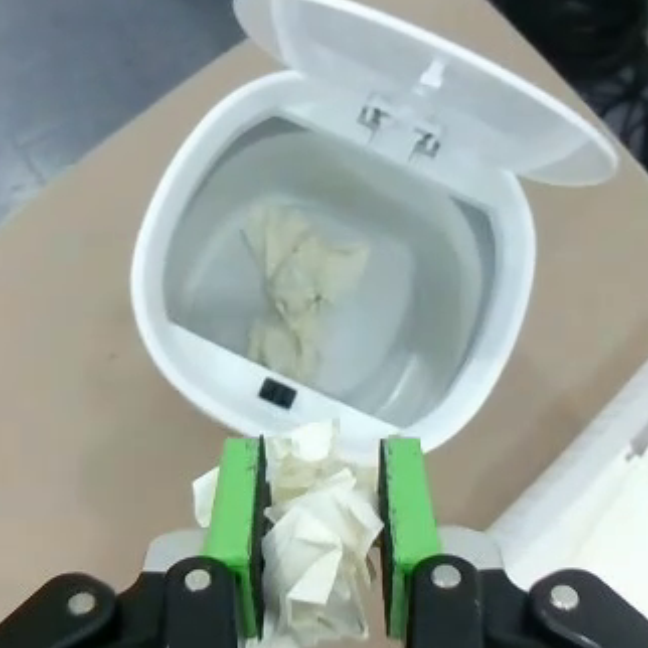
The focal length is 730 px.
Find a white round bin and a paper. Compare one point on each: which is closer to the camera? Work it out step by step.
White round bin: pixel (383, 151), depth ~ 26.8 cm
Paper: pixel (325, 514), depth ~ 13.4 cm
Compare the depths: 13.4 < 26.8
Closer: paper
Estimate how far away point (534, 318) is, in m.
0.40
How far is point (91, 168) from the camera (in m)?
0.38
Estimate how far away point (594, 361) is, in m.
0.40
